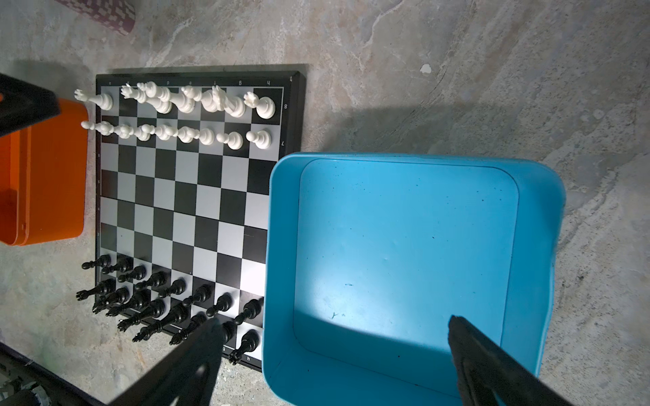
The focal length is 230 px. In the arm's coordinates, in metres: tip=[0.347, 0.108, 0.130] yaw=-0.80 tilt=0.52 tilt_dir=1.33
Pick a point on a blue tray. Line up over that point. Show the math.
Blue tray: pixel (281, 246)
Spot straight below the gripper: (370, 253)
Gap right in the image ≈ -0.072 m
Gap up in the image ≈ 0.009 m
Image right, in the arm's axes = (cos(yaw), sin(yaw)) = (cos(-0.80), sin(-0.80)) = (0.697, -0.717)
Image up, in the arm's axes = (-sin(yaw), cos(yaw)) = (0.717, 0.697)
Move = gap right × image right + gap up × image up = -0.072 × (0.697, -0.717) + 0.009 × (0.717, 0.697) = (-0.044, 0.058) m
Goal = tip + move = (0.347, 0.108) + (-0.044, 0.058) = (0.303, 0.166) m
Length of the move = √((-0.044)² + 0.058²) = 0.073 m
Already lined up (within 0.02 m)? 0.073 ≥ 0.02, so no
